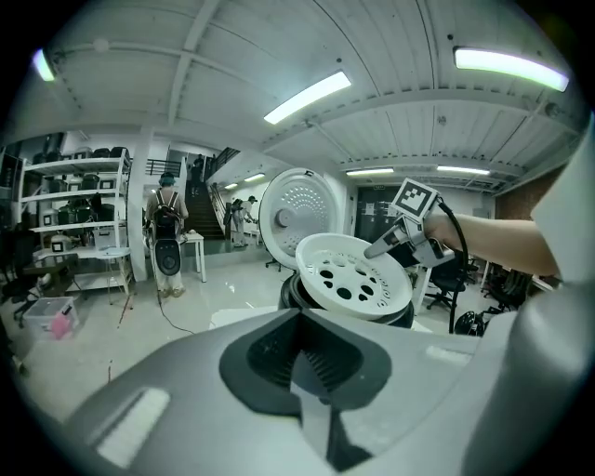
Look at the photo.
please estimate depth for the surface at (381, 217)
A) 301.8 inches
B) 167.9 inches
B
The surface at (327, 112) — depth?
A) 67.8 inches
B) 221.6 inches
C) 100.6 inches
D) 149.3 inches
A
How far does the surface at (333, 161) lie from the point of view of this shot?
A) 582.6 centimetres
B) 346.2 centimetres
B
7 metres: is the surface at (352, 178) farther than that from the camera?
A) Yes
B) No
B
